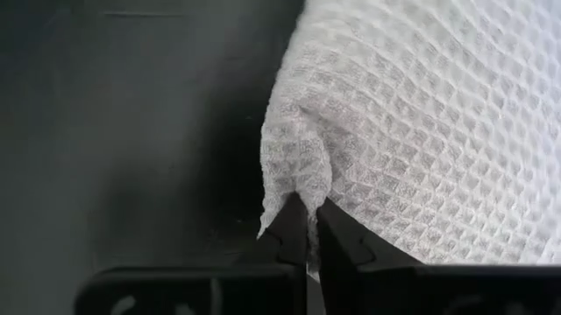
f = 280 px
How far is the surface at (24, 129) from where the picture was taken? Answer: 0.10m
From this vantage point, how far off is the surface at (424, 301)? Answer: 0.04m
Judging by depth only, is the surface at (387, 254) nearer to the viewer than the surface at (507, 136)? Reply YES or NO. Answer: YES
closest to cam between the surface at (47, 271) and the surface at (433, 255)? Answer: The surface at (47, 271)
